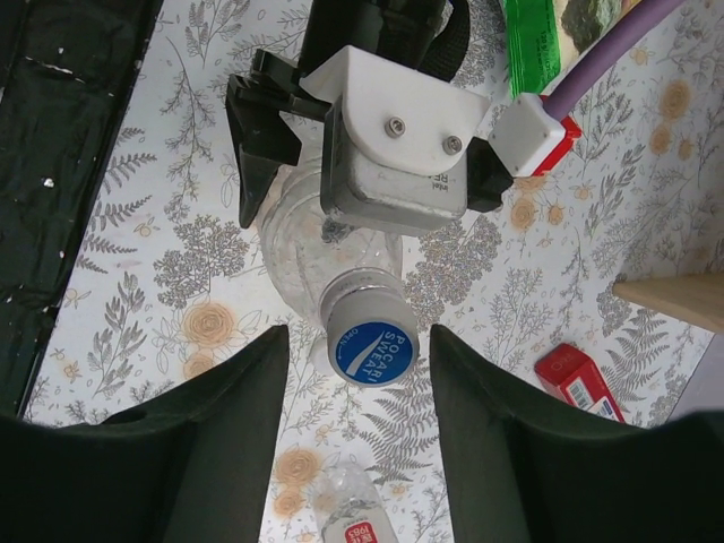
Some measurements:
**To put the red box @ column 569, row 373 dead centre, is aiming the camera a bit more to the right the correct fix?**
Yes

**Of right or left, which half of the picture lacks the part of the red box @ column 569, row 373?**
Left

